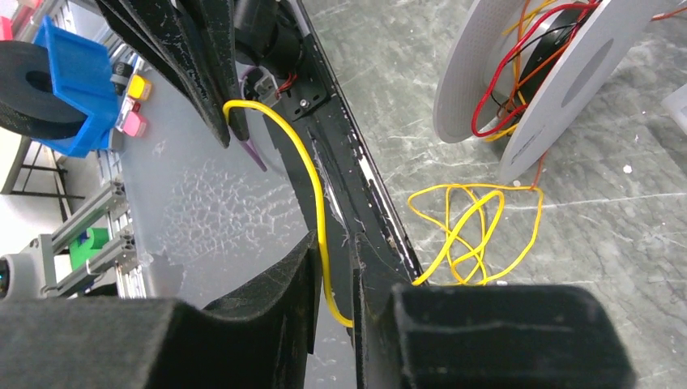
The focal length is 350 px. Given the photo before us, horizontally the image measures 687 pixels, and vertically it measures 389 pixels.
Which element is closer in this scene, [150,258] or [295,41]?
[295,41]

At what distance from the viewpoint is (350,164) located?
469 mm

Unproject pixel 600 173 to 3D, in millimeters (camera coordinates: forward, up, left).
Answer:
(336, 19, -242)

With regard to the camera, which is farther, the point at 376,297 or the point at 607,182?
the point at 607,182

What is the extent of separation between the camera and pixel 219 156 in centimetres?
58.9

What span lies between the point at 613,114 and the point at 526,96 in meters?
0.14

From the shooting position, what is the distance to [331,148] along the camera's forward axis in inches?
19.13

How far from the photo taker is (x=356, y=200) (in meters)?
0.46

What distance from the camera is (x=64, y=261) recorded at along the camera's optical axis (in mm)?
833

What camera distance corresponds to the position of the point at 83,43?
2.452 ft

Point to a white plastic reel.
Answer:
(567, 89)

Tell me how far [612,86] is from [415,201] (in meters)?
0.23

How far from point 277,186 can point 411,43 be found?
0.884ft

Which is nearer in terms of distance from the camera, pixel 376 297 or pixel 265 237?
pixel 376 297

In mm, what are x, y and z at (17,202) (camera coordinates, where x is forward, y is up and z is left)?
(2191, -59, 2094)

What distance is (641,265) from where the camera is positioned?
1.027 ft

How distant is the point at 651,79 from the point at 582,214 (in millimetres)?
139

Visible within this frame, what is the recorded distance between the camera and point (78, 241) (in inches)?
31.58
